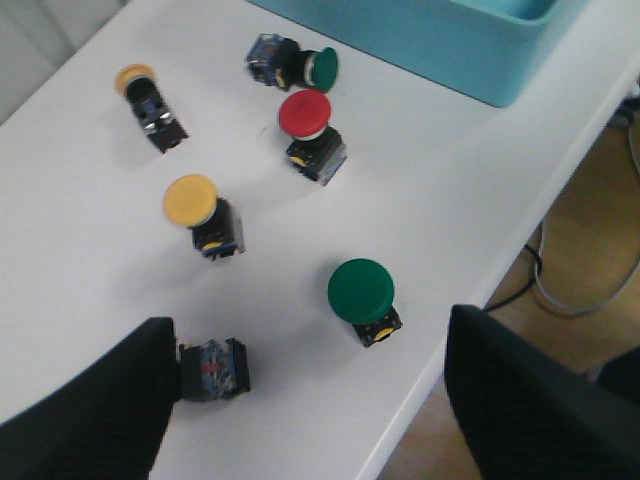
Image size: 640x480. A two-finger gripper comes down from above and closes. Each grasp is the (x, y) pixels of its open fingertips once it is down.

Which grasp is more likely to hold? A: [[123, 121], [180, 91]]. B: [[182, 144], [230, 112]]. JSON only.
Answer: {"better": "A", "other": "finger_hits_object"}

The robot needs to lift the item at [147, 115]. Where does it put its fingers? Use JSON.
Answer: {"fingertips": [[134, 130], [180, 99]]}

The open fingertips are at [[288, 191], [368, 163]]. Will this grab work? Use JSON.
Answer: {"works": false, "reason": "misses"}

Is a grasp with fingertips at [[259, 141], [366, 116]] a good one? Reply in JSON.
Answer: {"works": true}

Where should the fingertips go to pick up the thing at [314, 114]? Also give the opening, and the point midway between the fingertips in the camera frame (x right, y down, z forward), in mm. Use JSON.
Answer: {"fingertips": [[274, 148], [350, 119]], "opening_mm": 61, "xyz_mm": [-6, -63, 368]}

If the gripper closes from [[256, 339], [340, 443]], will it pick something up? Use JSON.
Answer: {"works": false, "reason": "misses"}

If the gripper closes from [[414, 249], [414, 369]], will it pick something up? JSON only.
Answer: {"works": false, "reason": "slips"}

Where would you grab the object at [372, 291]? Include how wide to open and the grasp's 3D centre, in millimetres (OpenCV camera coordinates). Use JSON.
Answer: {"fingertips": [[321, 324], [411, 283]], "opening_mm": 61, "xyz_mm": [29, 53, 303]}

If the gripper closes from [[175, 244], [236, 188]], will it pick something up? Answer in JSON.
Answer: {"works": true}

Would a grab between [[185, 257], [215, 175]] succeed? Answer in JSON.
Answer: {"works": true}

